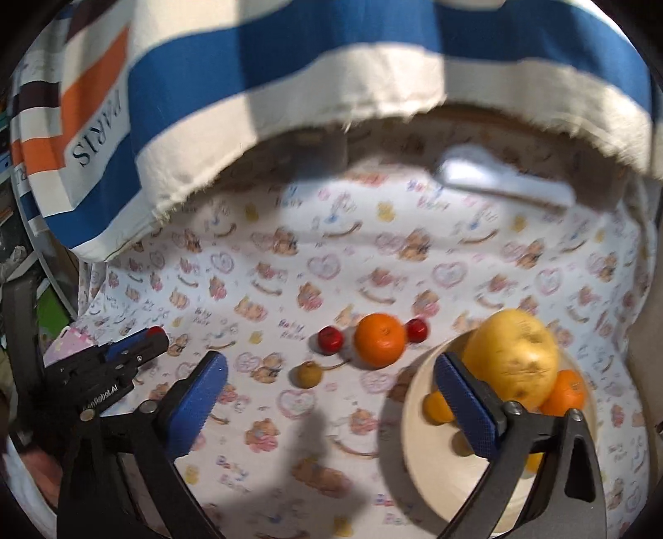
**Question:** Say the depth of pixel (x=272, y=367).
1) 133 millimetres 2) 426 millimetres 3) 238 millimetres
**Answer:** 3

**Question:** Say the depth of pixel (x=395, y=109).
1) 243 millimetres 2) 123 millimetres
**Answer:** 2

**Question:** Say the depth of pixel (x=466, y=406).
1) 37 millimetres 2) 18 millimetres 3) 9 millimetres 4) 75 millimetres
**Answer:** 4

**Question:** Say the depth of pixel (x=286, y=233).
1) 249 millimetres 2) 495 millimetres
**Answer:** 1

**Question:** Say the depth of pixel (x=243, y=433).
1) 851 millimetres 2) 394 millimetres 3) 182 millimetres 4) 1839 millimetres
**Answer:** 3

